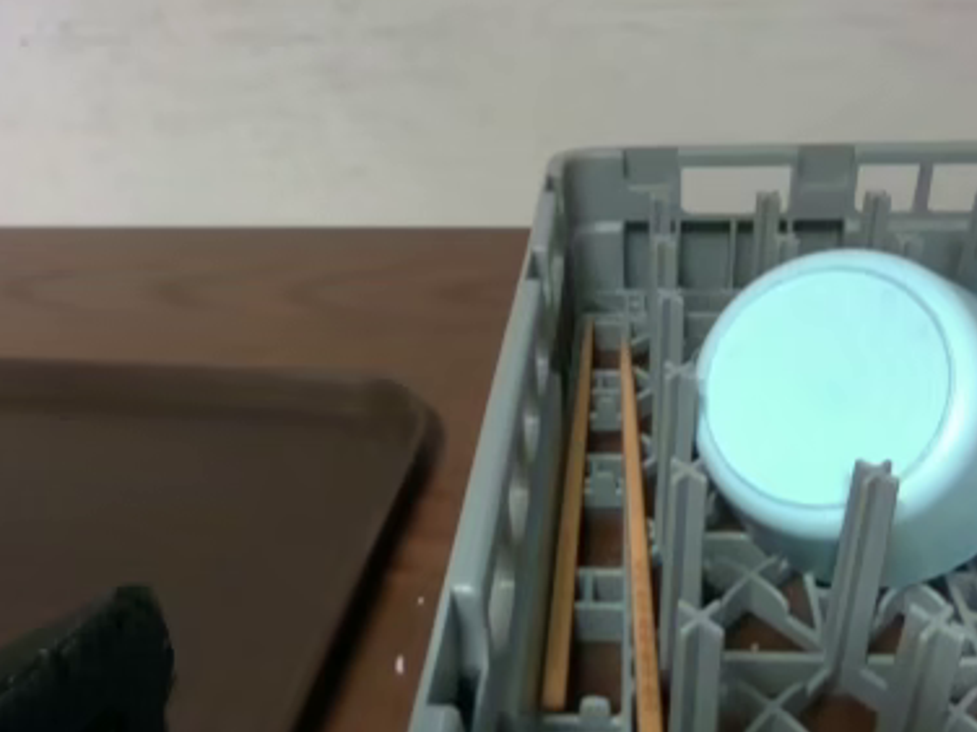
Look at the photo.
left or right from the jaws to the small light blue bowl near [866, 364]: Right.
camera depth of the large grey plastic dishwasher rack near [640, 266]: 0.49 m.
fingers to the brown serving tray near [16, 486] forward along the tool axis: 0.25 m.
the large grey plastic dishwasher rack horizontal side vs hand: Right.
the brown serving tray offset left or right of the fingertips: Left 0.25 m.
